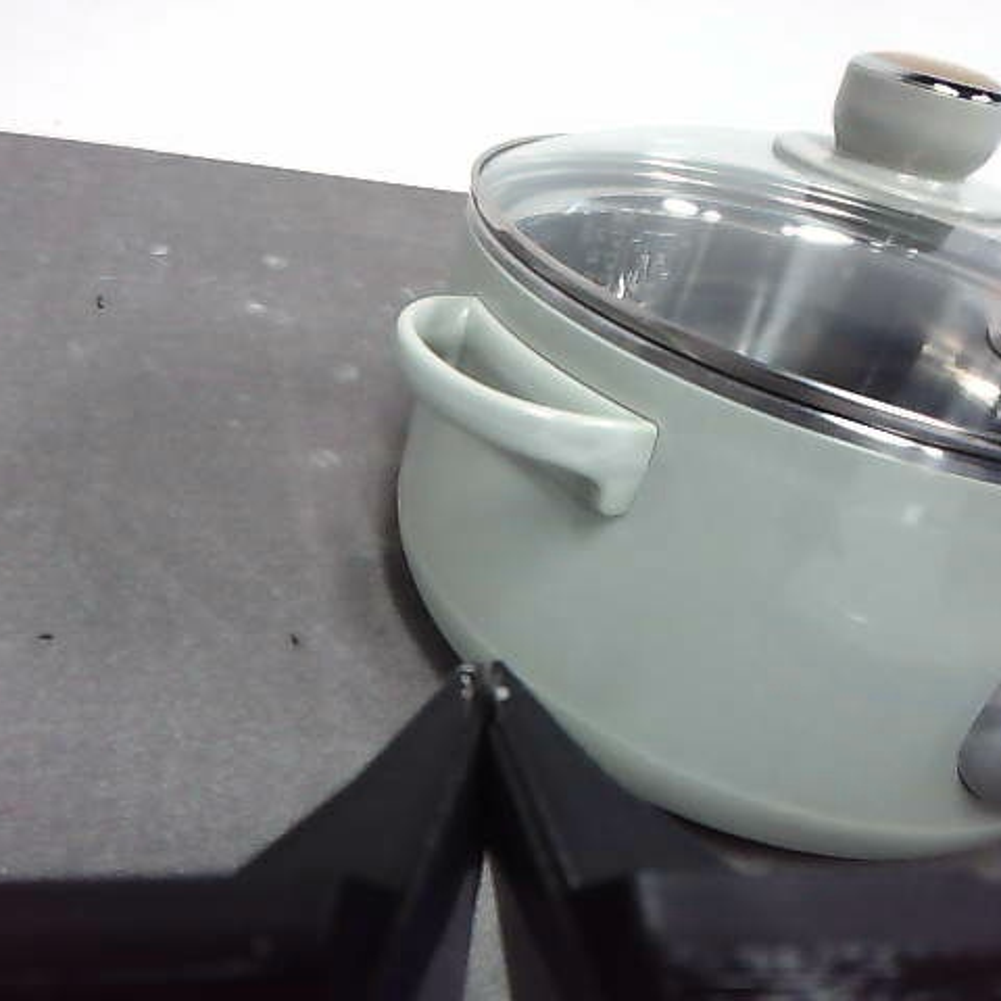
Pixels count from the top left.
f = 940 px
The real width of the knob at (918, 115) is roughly four centimetres.
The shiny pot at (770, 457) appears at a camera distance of twenty centimetres.
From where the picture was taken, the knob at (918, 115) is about twenty-five centimetres away.
